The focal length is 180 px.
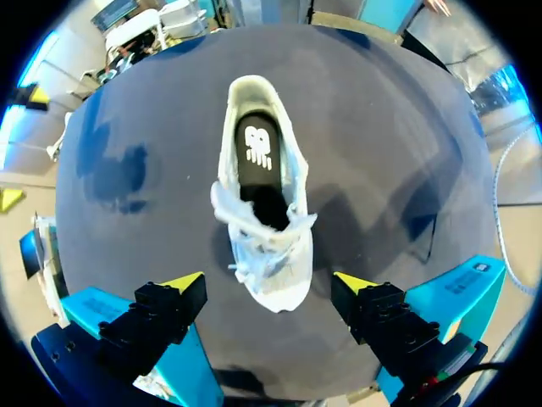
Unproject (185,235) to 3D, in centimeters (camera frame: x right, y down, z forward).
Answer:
(-13.7, 4.5, 26.5)

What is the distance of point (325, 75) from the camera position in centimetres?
26.0

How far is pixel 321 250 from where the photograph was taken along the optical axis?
0.256 meters

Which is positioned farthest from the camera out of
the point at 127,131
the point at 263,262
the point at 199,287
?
the point at 127,131

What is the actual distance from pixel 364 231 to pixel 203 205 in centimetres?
25.5

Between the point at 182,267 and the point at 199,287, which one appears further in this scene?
the point at 182,267

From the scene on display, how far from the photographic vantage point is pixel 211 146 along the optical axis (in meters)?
0.265

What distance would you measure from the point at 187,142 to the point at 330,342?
44.3cm

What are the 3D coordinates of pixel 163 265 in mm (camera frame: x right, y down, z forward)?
(-188, 103, 266)

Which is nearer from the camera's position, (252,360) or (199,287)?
(199,287)

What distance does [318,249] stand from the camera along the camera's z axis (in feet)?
0.841

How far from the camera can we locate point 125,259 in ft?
0.885

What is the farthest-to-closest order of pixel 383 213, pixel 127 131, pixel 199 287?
1. pixel 127 131
2. pixel 383 213
3. pixel 199 287

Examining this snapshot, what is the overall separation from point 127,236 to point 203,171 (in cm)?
21.1

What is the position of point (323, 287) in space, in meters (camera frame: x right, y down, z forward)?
(0.085, 0.126, 0.255)

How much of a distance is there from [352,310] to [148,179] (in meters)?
0.343

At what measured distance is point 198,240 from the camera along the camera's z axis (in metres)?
0.263

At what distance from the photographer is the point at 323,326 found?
0.253 m

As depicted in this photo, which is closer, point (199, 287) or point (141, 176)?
point (199, 287)

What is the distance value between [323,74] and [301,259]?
1.064 feet

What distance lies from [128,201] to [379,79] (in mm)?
577

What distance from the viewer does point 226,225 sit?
10.32 inches

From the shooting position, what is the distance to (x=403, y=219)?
0.823 feet
